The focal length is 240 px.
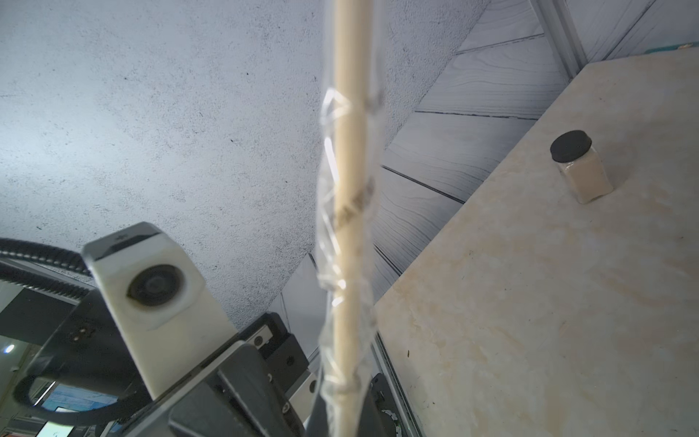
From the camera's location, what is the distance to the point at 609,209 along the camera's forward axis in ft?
1.150

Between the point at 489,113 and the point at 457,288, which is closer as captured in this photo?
the point at 457,288

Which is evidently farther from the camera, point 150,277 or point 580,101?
point 580,101

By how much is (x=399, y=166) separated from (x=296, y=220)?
0.254 m

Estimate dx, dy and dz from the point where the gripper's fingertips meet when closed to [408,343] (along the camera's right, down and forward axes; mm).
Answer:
(128, 158, 401)

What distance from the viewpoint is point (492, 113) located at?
54.1 centimetres

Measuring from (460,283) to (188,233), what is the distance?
0.555 metres

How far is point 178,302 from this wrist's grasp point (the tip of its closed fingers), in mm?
85

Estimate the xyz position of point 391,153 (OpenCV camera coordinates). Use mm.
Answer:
(101, -158, 530)

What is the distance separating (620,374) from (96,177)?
2.626 ft

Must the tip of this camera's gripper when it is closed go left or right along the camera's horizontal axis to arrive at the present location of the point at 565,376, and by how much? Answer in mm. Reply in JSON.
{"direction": "right", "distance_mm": 272}

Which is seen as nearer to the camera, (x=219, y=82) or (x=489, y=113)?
(x=219, y=82)

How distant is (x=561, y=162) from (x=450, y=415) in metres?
0.382

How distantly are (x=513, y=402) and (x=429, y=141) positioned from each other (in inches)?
17.77

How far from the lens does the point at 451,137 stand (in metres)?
0.543

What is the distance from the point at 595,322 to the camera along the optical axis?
30.6 centimetres

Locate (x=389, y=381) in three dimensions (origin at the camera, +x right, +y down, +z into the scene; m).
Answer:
(0.087, 0.269, 0.477)

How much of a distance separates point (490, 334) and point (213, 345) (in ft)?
1.329

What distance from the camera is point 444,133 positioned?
1.763ft

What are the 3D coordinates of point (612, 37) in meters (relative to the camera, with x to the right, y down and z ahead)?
(0.497, -0.338, 0.456)

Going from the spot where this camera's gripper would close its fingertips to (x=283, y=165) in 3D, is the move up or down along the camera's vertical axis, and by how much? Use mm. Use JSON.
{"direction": "up", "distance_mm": 174}

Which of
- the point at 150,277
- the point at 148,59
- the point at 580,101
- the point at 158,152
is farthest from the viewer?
the point at 580,101

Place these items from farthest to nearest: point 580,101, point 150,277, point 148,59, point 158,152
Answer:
point 580,101
point 158,152
point 148,59
point 150,277

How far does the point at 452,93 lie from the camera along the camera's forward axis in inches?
20.01

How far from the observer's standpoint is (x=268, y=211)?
51.9 centimetres

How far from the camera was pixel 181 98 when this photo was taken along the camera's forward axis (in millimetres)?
410

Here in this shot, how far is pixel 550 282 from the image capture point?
0.362 m
